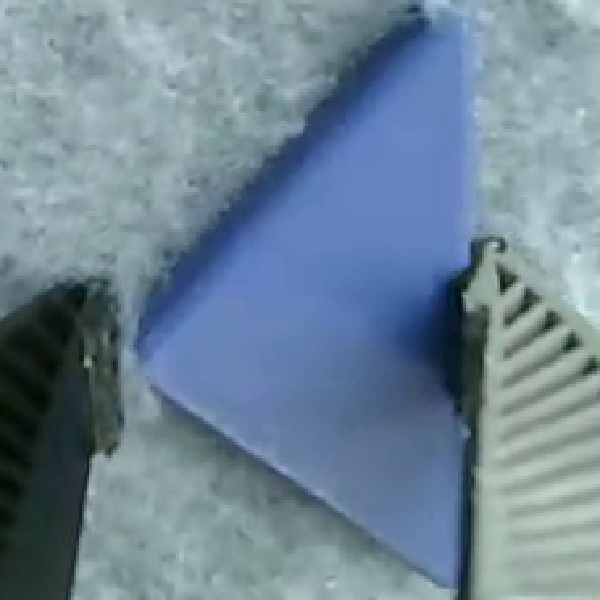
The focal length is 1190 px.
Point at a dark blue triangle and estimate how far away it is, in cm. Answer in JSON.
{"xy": [303, 335], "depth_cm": 11.7}
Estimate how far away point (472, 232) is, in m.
0.11
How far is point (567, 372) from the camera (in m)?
0.10
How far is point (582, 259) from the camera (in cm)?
12.4
